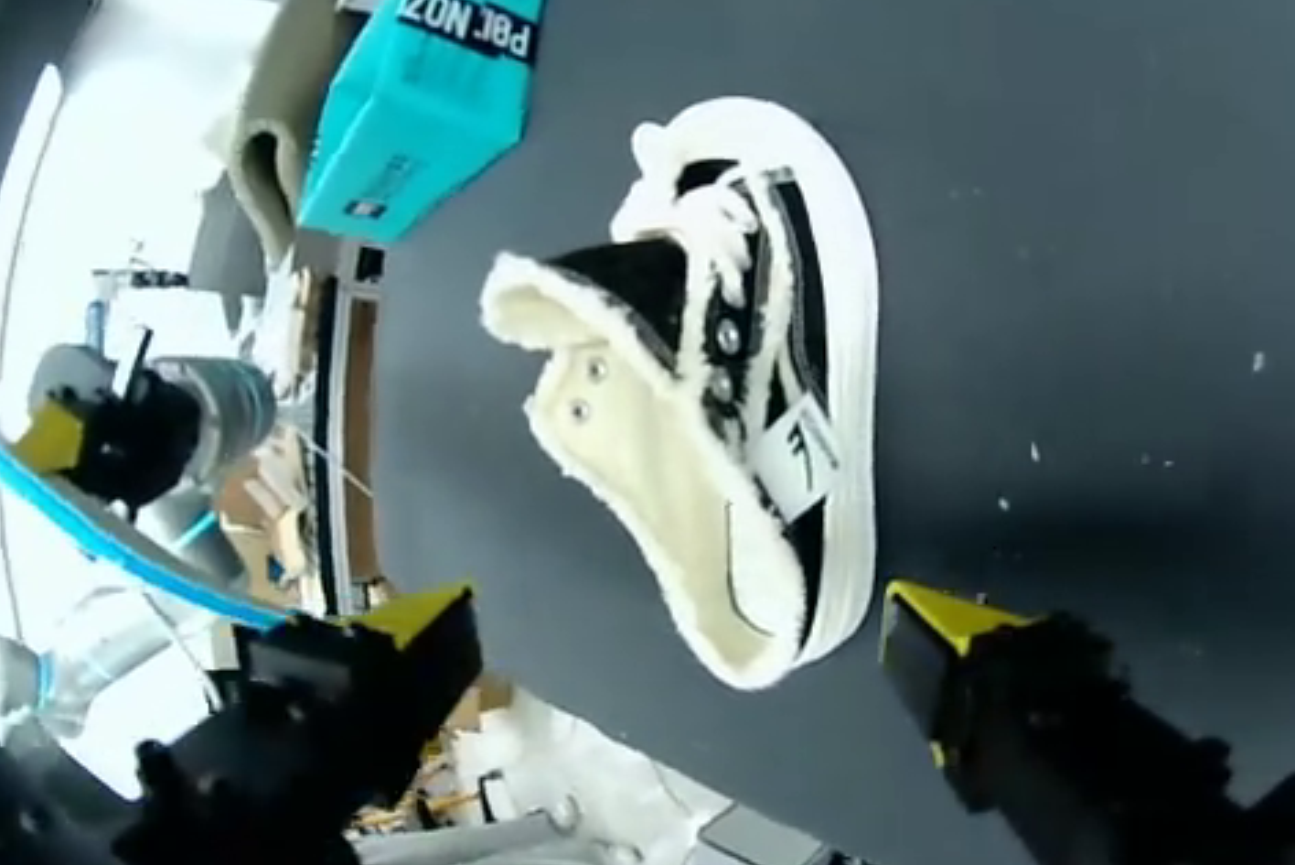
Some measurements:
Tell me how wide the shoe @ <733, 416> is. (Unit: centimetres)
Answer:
roughly 14.6 centimetres
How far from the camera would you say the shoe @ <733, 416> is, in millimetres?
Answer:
Roughly 182 millimetres from the viewpoint.
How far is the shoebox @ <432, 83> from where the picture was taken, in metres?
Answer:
0.411 metres, roughly.
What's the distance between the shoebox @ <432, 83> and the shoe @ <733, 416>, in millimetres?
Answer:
Straight line: 410 millimetres.
